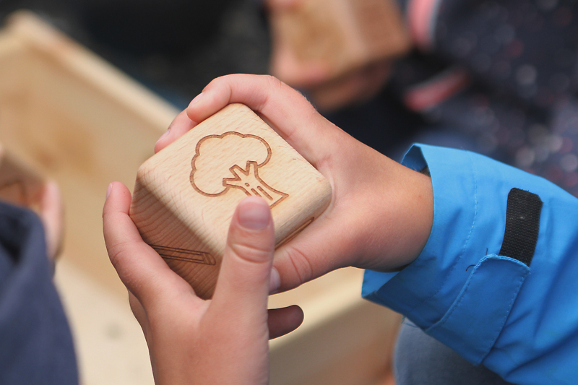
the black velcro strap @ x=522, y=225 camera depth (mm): 361
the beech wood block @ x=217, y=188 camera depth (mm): 333
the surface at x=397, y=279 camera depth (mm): 369
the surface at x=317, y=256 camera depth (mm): 330
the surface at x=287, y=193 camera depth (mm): 331
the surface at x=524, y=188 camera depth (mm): 374
